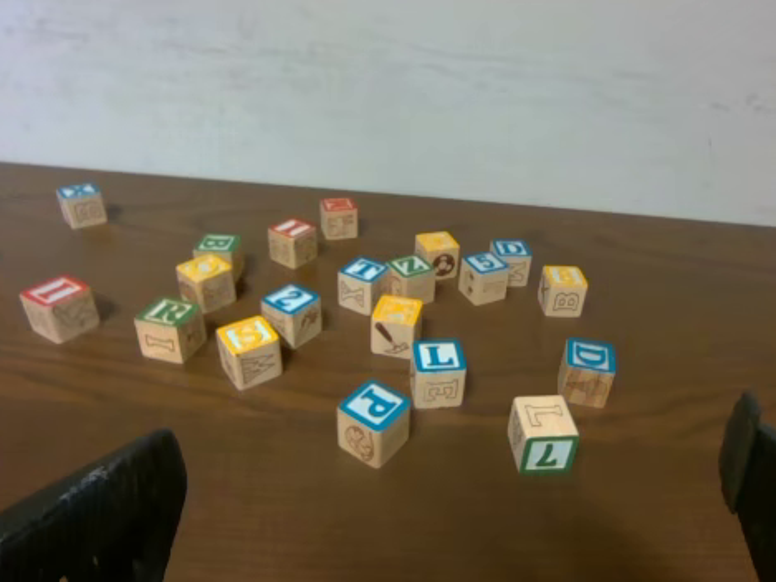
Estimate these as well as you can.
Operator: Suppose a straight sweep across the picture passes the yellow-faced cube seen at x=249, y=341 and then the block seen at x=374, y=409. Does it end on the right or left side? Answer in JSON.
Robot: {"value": "right"}
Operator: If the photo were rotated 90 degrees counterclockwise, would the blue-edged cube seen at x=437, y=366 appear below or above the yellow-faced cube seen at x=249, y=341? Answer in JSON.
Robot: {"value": "above"}
